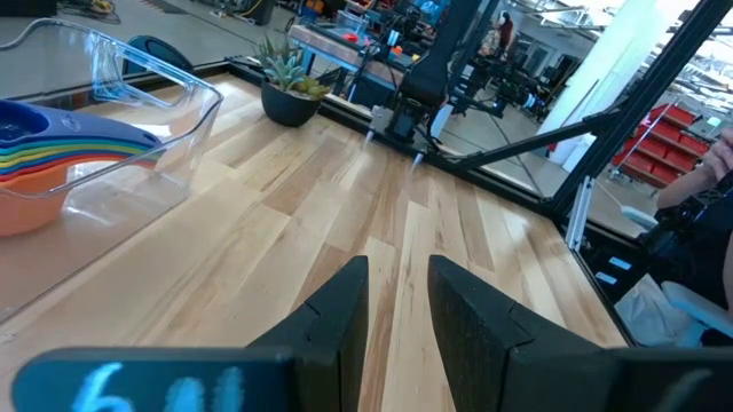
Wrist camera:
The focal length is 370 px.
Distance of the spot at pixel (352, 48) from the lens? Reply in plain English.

Approximately 181.9cm.

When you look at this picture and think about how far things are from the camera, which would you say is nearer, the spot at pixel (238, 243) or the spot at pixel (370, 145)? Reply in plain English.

Closer: the spot at pixel (238, 243)

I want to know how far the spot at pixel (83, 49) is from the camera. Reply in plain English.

Depth: 38.5cm.

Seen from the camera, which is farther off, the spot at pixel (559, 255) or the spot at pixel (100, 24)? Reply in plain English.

The more distant is the spot at pixel (100, 24).

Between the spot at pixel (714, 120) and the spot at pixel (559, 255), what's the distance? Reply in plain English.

That's roughly 439.7cm.

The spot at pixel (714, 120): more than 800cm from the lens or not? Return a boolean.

false

